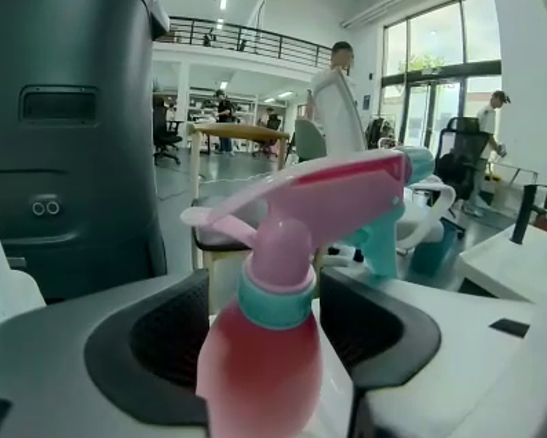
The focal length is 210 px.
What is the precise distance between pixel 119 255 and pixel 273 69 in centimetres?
594.6

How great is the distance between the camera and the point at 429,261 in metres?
1.112

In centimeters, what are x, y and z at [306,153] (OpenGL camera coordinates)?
(19.9, 38.1, -117.5)

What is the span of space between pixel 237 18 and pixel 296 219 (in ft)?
21.443

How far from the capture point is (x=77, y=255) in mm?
290

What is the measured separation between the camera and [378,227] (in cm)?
8.0

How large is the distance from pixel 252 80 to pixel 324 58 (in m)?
2.336

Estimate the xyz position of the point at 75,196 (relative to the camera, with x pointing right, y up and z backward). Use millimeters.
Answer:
(-318, 20, -256)

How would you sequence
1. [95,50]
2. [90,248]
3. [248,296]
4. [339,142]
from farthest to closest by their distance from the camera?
1. [339,142]
2. [90,248]
3. [95,50]
4. [248,296]

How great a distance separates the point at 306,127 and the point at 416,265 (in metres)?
1.092

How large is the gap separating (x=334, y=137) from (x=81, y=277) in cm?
83.8

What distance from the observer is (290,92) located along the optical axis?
5.612 metres

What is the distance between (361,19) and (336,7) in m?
0.833

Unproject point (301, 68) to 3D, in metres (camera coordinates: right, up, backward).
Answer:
(0.837, 4.239, -4.893)

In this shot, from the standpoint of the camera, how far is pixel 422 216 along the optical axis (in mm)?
642

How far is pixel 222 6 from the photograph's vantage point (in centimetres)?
345.6

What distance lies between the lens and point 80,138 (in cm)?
23.0

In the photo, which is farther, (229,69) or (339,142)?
(229,69)

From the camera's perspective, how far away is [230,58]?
418.7 centimetres

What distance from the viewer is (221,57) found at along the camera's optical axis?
4101mm

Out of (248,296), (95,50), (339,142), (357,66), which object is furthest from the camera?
(357,66)

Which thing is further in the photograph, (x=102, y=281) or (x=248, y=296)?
(x=102, y=281)

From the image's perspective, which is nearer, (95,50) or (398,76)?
(95,50)
